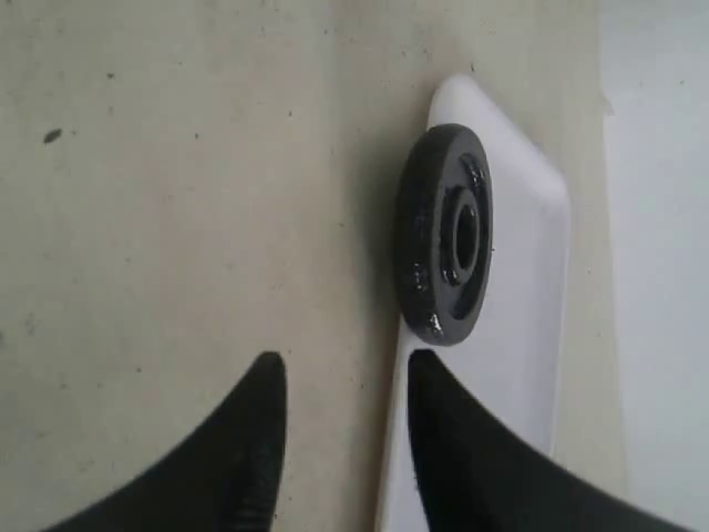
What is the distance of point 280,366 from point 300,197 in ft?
0.254

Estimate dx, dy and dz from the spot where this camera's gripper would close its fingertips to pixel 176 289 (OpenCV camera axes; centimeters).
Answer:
(-4.5, -2.0, 2.2)

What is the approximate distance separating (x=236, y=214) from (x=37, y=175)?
54 mm

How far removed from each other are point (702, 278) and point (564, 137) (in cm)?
21.5

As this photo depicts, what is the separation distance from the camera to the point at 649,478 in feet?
1.973

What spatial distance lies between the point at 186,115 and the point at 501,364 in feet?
0.781

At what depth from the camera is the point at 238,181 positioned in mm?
158

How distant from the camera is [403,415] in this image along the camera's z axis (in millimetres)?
223

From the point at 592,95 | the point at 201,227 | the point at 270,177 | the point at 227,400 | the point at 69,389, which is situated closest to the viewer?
the point at 227,400

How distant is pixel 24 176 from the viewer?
4.44 inches

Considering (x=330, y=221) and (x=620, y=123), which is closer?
(x=330, y=221)

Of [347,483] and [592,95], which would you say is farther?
[592,95]

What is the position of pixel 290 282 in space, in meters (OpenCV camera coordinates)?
(-0.020, 0.013, 0.176)

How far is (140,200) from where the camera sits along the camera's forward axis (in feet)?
0.438

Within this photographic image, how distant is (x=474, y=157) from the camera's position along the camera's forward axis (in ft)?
0.775

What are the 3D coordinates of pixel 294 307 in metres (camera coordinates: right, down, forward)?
(-0.019, 0.021, 0.177)

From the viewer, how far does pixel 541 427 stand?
0.361m

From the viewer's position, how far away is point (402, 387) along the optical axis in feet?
0.715

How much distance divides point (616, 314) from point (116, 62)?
0.563 metres

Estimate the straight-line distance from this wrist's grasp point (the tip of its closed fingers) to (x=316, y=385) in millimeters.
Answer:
68

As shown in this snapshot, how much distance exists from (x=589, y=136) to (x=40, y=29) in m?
0.466

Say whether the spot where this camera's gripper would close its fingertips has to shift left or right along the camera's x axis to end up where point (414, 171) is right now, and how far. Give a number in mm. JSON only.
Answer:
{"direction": "right", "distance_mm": 23}

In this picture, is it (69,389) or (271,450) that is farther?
(69,389)

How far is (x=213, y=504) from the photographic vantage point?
66mm

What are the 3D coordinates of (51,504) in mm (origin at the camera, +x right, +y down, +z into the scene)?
(-64, 56, 117)

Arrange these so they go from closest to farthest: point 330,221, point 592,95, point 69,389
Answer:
1. point 69,389
2. point 330,221
3. point 592,95

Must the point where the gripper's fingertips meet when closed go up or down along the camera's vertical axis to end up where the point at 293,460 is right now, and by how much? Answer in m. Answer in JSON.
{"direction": "down", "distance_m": 0.038}
